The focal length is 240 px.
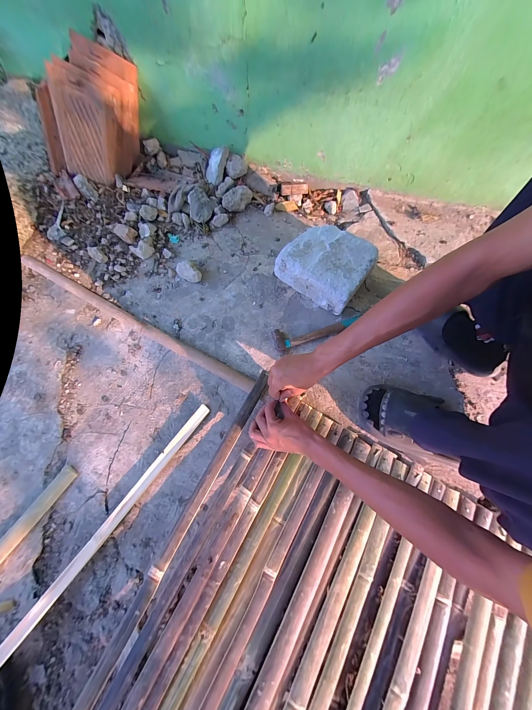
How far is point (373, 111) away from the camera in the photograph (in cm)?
62.1

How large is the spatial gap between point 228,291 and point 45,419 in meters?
0.592

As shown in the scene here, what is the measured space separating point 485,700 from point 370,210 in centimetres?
111.4

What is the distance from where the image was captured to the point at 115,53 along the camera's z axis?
0.691 m

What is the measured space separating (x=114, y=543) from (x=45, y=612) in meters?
0.161

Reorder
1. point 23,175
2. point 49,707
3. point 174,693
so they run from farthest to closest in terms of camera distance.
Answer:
point 23,175
point 49,707
point 174,693

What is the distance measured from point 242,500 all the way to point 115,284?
729 mm

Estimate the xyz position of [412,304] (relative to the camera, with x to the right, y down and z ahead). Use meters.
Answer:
(0.224, -0.077, 0.362)

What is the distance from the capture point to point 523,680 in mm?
395

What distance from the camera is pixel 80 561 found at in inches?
19.26

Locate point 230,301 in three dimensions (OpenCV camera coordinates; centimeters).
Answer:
(-10.7, -16.1, 71.1)

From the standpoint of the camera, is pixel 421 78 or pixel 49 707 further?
pixel 421 78

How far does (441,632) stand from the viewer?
16.38 inches

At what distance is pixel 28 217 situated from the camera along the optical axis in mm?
813

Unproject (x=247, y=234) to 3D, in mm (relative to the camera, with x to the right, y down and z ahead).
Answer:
(-60, -401, 790)

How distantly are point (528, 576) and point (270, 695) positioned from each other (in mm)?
451

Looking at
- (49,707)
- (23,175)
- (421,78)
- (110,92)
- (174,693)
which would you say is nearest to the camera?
(174,693)

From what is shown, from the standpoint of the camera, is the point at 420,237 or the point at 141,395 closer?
the point at 141,395

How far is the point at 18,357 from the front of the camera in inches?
26.38

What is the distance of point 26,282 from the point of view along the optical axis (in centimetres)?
75.7

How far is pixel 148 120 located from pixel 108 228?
41.6 cm

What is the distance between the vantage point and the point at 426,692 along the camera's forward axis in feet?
1.292
